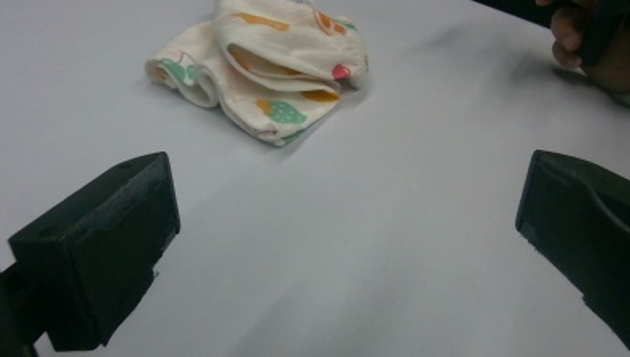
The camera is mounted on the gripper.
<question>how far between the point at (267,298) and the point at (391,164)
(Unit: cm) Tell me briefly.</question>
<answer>The Euclidean distance from the point at (267,298) to the point at (391,164) measures 11.4 cm.</answer>
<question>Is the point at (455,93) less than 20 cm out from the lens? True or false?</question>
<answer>false</answer>
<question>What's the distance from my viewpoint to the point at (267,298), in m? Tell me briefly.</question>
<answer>The range from the camera to the point at (267,298) is 0.137 m.</answer>
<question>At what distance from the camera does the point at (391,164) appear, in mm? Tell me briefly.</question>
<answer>The estimated depth of the point at (391,164) from the camera is 211 mm.</answer>
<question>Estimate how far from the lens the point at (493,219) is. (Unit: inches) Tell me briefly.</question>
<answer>The point at (493,219) appears at a camera distance of 7.6 in.</answer>
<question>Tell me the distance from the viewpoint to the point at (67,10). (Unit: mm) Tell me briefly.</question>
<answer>Along the camera's viewing axis, the point at (67,10) is 273 mm out.</answer>
